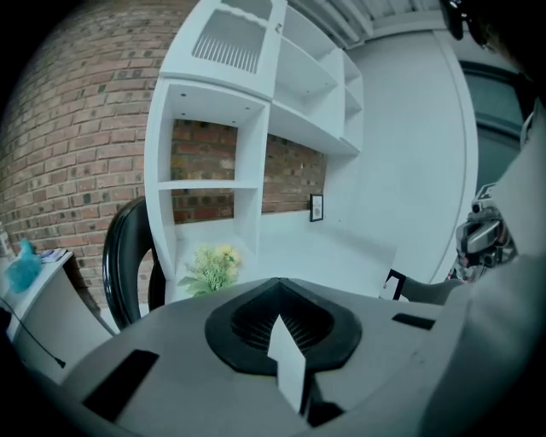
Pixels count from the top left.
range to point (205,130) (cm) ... 45
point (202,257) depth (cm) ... 25
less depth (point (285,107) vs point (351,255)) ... point (285,107)
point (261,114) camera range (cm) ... 31
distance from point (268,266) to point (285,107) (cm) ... 51
